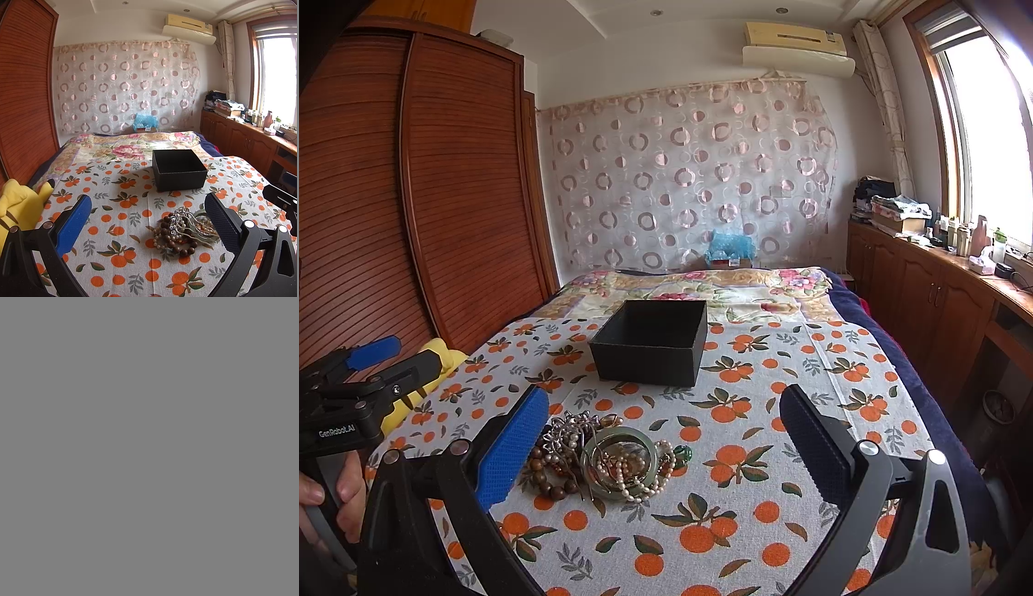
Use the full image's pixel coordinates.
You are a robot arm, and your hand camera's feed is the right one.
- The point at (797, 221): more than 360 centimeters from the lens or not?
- no
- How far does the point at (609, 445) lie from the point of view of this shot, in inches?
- That's 9.8 inches.
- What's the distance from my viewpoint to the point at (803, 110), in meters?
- The point at (803, 110) sits about 1.537 meters away.
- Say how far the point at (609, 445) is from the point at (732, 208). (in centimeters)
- It comes to 207.4 centimeters.
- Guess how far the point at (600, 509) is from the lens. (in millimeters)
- 191 millimeters from the camera.
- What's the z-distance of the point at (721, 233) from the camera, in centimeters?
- 211.6 centimeters, roughly.
